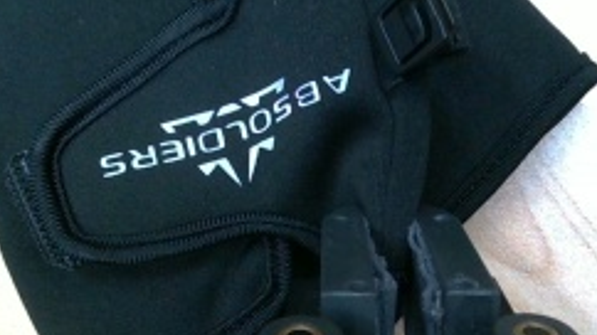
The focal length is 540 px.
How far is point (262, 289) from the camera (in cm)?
9.0
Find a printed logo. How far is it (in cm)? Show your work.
Location: (220, 131)
Endpoints: (220, 109), (248, 182)
Apparent span = sqrt((248 - 220)**2 + (182 - 109)**2) = 78 px
Physical span ~ 1.2 cm
Distance = focal length * physical span / apparent span = 540 * 1.2 / 78 = 8.3 cm
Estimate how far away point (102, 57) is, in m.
0.086
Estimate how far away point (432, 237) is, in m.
0.081
